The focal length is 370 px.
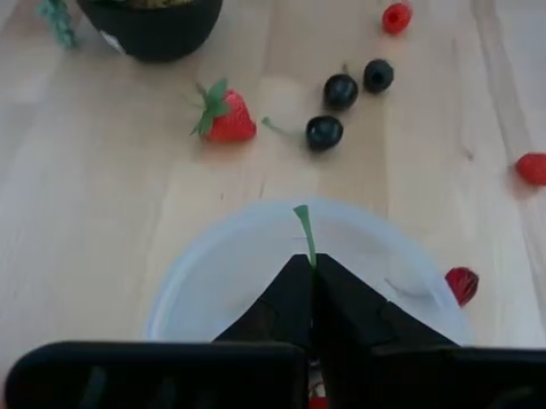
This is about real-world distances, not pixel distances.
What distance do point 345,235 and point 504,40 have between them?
12.04 inches

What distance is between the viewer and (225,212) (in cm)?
22.7

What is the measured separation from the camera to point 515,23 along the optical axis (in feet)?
1.158

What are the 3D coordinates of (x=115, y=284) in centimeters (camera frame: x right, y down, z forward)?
(-8.5, 4.3, 19.9)

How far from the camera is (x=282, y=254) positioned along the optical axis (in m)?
0.150

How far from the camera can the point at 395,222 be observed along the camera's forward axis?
239 millimetres

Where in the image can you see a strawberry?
(229, 116)

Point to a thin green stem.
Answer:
(305, 235)

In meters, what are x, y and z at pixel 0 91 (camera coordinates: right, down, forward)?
(-0.179, -0.075, 0.244)

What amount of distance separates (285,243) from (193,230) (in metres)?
0.085

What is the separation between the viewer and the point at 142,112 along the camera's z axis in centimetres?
25.1

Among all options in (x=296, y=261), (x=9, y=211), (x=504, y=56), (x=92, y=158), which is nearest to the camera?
(x=296, y=261)

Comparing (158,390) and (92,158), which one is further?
(92,158)

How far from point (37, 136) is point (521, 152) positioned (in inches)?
13.45

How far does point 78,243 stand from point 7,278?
38 millimetres

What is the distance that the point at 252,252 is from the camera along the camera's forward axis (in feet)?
0.484

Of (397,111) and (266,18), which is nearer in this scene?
(397,111)

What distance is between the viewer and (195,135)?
0.249m

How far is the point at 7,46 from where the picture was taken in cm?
26.2
